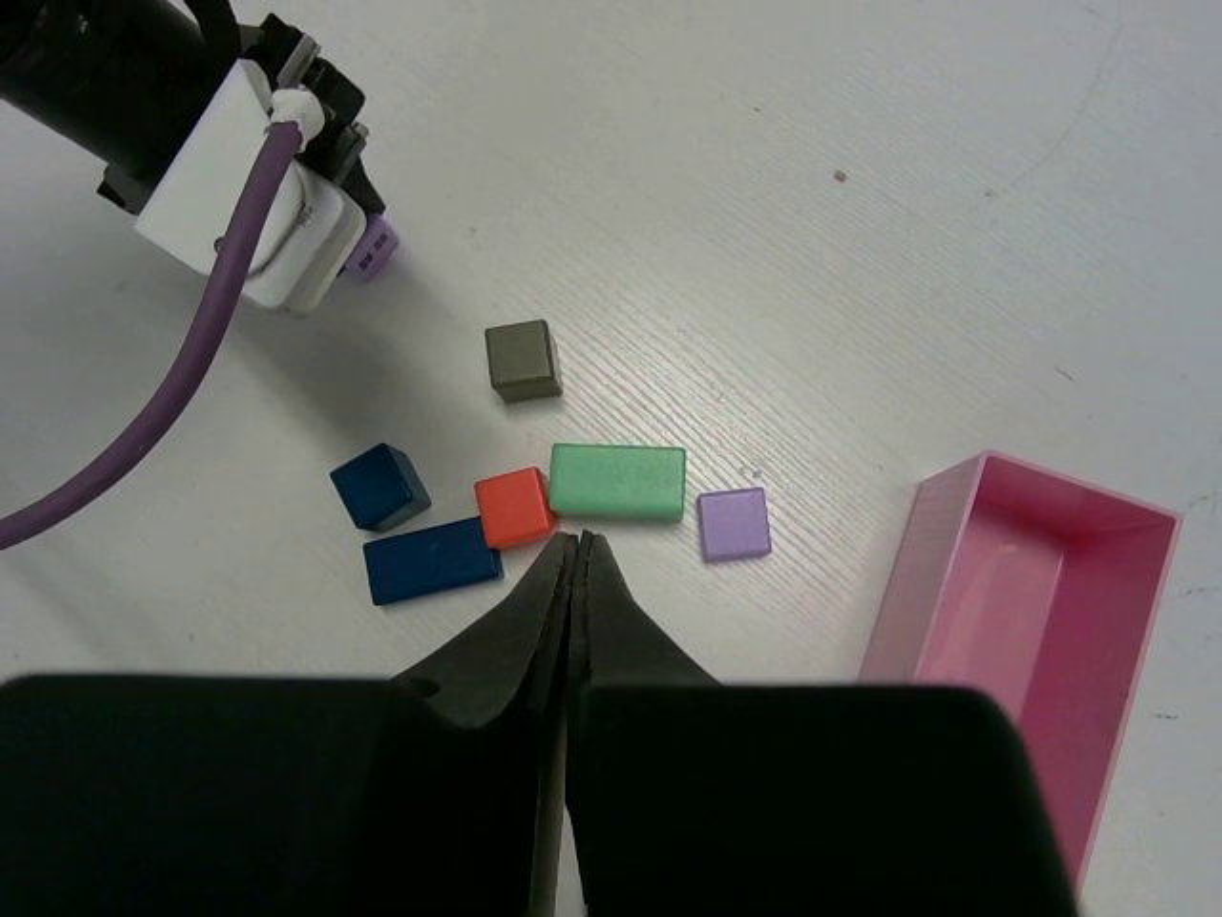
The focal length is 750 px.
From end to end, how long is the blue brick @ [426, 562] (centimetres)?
The span of the blue brick @ [426, 562] along its longest direction is 5.7 centimetres.

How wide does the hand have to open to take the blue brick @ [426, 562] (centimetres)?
A grasp on the blue brick @ [426, 562] requires a jaw opening of about 2.9 centimetres.

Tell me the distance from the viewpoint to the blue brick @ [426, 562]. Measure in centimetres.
The range from the camera to the blue brick @ [426, 562] is 34.0 centimetres.

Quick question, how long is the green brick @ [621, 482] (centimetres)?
Measured along its longest side, the green brick @ [621, 482] is about 5.8 centimetres.

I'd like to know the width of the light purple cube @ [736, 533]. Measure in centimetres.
A gripper closing on the light purple cube @ [736, 533] needs an opening of about 3.1 centimetres.

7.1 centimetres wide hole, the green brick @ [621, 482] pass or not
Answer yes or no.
Yes.

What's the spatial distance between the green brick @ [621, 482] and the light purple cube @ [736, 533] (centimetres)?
The real-world distance between the green brick @ [621, 482] and the light purple cube @ [736, 533] is approximately 5.7 centimetres.

